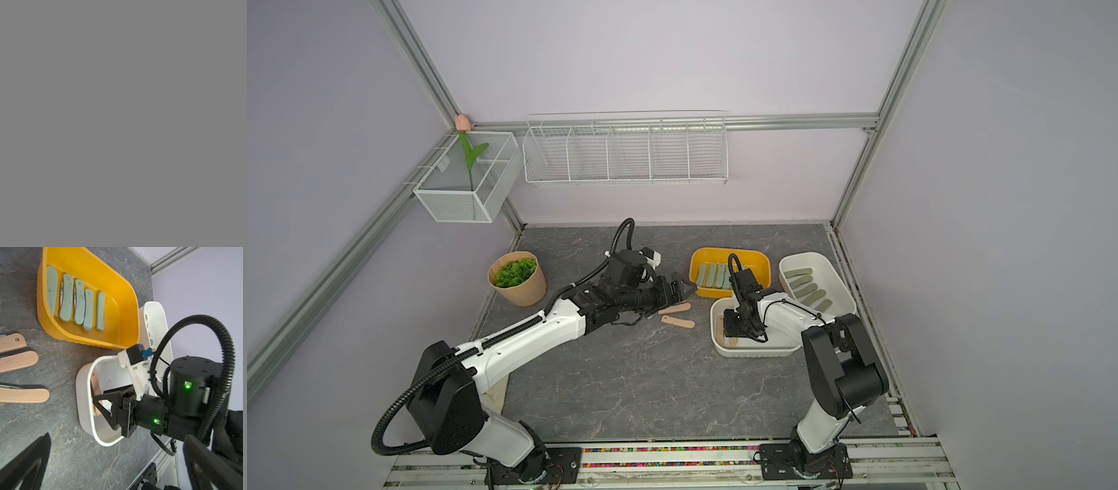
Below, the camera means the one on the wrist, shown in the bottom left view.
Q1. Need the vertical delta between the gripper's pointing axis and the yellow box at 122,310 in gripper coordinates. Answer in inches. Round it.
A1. 2 in up

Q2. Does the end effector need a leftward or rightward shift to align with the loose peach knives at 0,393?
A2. left

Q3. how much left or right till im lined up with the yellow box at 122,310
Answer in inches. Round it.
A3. 1 in right

